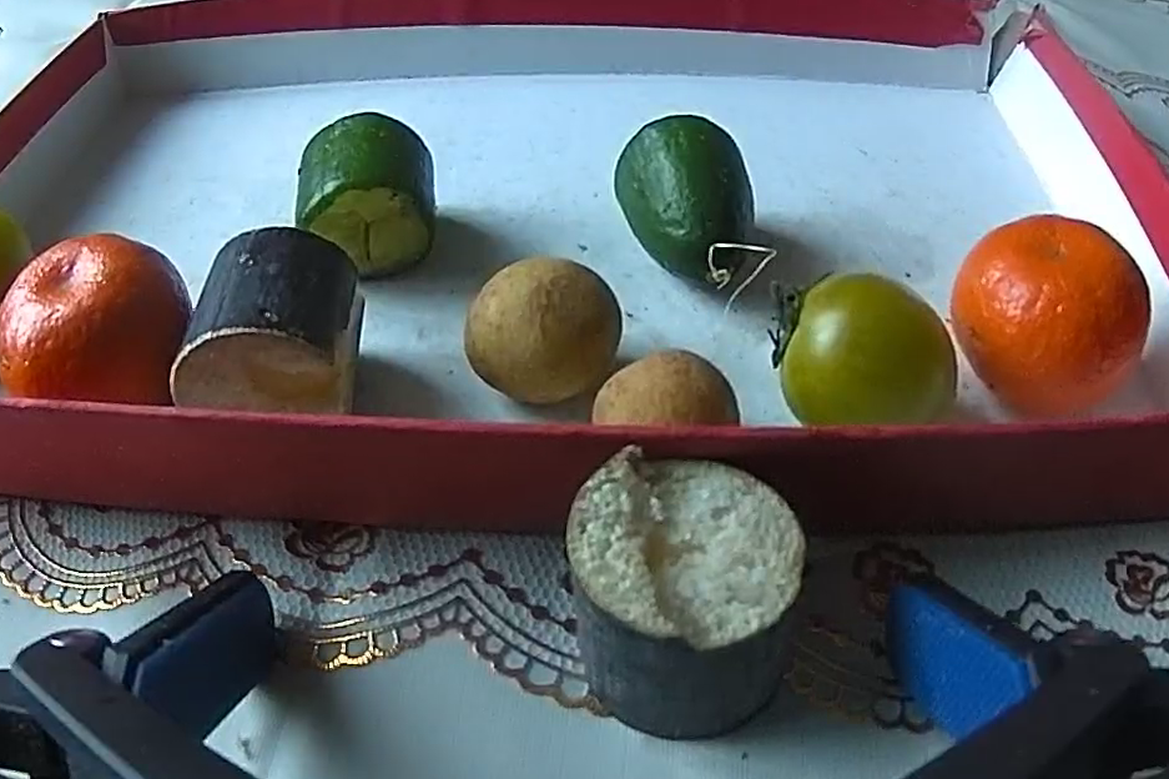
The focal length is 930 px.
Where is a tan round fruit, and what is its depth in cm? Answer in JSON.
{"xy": [542, 335], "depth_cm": 17.6}
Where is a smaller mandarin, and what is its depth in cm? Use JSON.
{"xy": [1047, 306], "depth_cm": 17.0}
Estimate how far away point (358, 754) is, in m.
0.137
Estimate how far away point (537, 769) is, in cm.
13.6
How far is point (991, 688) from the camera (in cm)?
10.4
